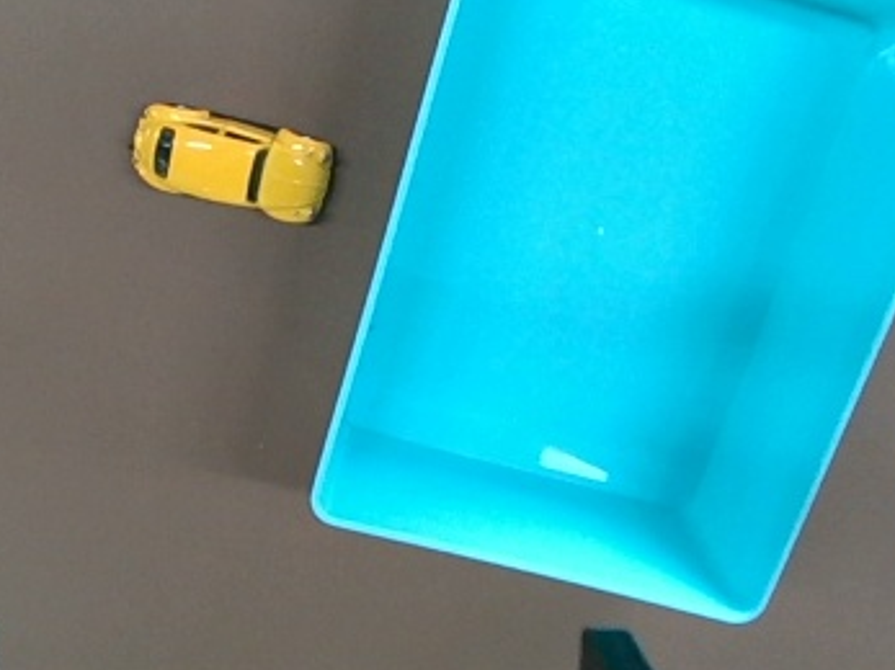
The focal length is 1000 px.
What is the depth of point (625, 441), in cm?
58.8
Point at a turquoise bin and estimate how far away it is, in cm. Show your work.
Position in the image: (697, 127)
Endpoints: (402, 185), (888, 323)
Apparent size = sqrt((888 - 402)**2 + (323 - 185)**2) = 505 px
Real size ~ 24.9 cm
Depth = focal length * real size / apparent size = 1000 * 24.9 / 505 = 49.3 cm
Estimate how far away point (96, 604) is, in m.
0.626
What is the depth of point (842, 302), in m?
0.475
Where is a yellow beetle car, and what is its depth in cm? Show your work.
Position in the image: (192, 153)
Endpoints: (134, 137), (329, 186)
Apparent size = sqrt((329 - 134)**2 + (186 - 137)**2) = 201 px
Real size ~ 10.8 cm
Depth = focal length * real size / apparent size = 1000 * 10.8 / 201 = 53.7 cm
